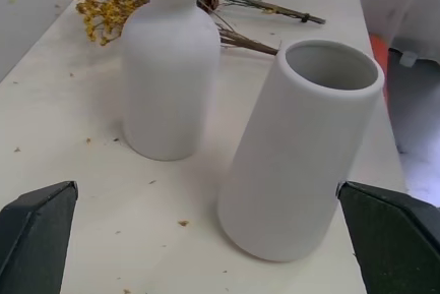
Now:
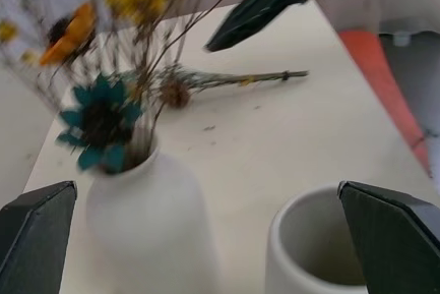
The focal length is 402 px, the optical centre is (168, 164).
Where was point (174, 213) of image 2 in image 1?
[197, 46]
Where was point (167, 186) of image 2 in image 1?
[199, 23]
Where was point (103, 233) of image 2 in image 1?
[134, 44]
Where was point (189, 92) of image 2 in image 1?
[218, 1]
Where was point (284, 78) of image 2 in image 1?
[303, 20]
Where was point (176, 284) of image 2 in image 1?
[174, 113]
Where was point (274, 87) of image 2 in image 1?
[292, 24]
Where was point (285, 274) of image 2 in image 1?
[282, 74]
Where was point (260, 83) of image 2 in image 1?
[282, 17]
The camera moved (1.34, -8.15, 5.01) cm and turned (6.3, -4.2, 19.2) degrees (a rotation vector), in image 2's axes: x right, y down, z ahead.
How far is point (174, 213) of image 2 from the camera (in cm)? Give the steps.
In image 1: (197, 46)
Lens distortion: small
Without the rotation = (197, 46) rotated by (-6.3, 4.2, -19.2) degrees = (193, 84)
Disparity in y = 84 - 213 = -129 px
Pixels from centre = 84 - 164 = -80 px
Depth = (focal length · move down - pixels from centre · move ahead) / disparity = (402 · (-8.15) - (-80) · 5.01) / (-129) = (-3276.3 - (-400.8)) / (-129) = -2875.5 / (-129) = 22.3 cm
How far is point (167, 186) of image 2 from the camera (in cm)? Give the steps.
In image 1: (199, 23)
Lens distortion: small
Without the rotation = (199, 23) rotated by (-6.3, 4.2, -19.2) degrees = (187, 63)
Disparity in y = 63 - 186 = -123 px
Pixels from centre = 63 - 164 = -101 px
Depth = (focal length · move down - pixels from centre · move ahead) / disparity = (402 · (-8.15) - (-101) · 5.01) / (-123) = (-3276.3 - (-506.01)) / (-123) = -2770.29 / (-123) = 22.5 cm
